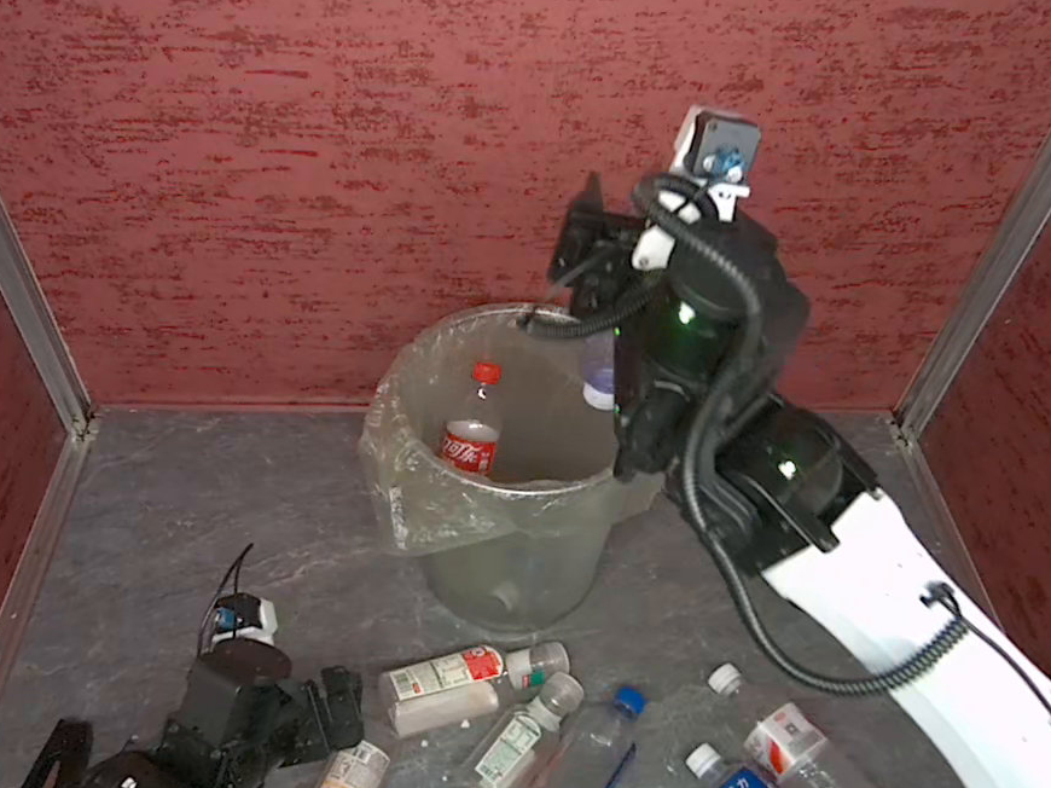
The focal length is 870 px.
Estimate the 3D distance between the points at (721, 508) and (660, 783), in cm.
54.9
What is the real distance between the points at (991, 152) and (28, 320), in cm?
116.7
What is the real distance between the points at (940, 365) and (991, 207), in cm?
22.7
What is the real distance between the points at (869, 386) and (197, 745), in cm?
103.2
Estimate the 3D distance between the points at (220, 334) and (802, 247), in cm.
74.6
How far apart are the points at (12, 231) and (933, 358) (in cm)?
118.9
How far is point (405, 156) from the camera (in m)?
0.96
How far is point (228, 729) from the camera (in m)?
0.60
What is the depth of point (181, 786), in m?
0.58
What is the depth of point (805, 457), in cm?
45.6
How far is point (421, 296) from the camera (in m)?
1.12
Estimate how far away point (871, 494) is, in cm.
46.0
